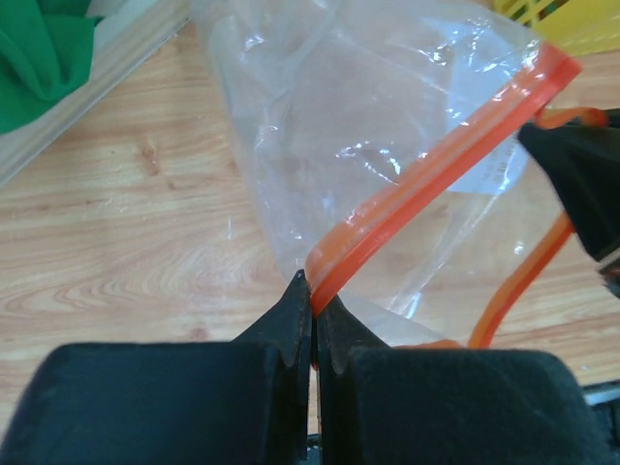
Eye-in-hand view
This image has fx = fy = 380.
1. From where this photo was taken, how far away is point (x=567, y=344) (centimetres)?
Roughly 39.5cm.
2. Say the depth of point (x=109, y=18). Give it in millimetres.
292mm.
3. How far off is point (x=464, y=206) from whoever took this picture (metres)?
About 0.379m.
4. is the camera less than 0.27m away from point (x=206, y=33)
No
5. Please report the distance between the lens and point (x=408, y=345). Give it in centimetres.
Around 37.2cm.
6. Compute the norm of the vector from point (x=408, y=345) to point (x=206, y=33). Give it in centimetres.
I get 35.0cm.
